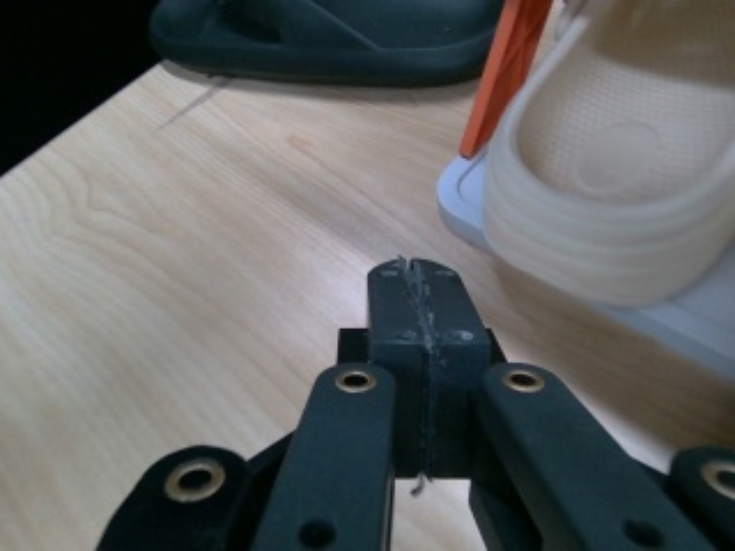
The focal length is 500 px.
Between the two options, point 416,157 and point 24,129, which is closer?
point 416,157

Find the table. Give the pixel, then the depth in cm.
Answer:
(113, 299), 25.2 cm

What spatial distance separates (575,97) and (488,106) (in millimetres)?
41

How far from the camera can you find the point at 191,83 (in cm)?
34.9

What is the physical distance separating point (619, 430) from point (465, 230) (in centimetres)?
9.9

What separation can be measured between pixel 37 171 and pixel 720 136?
0.380 metres

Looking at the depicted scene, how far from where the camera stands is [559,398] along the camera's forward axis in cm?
6.7

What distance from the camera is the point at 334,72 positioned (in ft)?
0.950

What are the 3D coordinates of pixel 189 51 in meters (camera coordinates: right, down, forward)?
(-0.122, -0.154, 0.341)

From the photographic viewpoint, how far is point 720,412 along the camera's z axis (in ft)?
0.536

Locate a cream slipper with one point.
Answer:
[619, 196]

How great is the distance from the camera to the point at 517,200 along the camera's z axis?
0.160 m

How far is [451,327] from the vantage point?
80mm

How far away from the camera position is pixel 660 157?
0.174 m

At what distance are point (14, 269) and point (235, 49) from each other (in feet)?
0.614

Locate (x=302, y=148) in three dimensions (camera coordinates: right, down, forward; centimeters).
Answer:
(-3.7, -7.3, 28.5)

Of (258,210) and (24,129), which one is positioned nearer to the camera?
(258,210)

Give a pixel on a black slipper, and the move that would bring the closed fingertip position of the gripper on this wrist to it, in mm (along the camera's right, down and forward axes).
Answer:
(331, 35), offset (-29, -142, 169)

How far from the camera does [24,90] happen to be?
15.81 inches

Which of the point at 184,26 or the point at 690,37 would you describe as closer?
the point at 690,37
